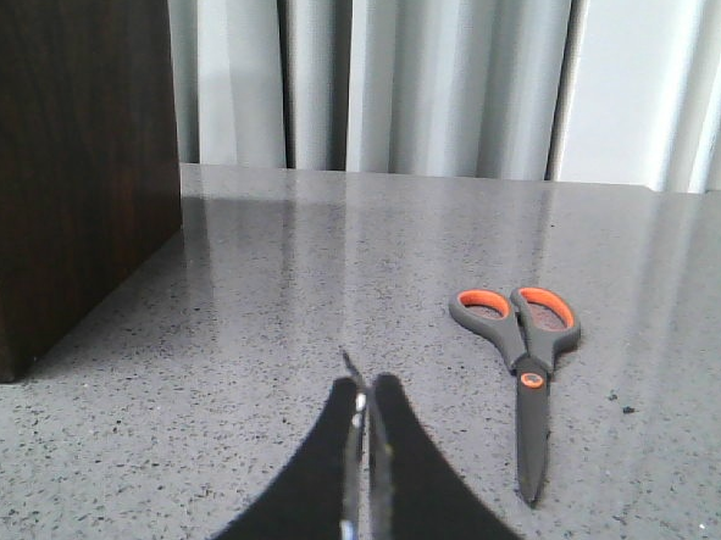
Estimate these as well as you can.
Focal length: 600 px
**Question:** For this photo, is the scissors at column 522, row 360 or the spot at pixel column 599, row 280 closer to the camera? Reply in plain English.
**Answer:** The nearer one is the scissors at column 522, row 360.

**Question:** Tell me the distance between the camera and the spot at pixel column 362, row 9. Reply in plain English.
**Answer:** I'd say 672 mm.

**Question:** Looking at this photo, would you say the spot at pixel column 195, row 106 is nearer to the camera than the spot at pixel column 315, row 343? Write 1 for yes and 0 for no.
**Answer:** 0

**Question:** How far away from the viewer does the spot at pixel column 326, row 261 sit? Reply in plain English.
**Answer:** About 468 mm.

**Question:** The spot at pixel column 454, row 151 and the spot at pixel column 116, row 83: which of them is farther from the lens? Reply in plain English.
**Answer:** The spot at pixel column 454, row 151 sits farther back.

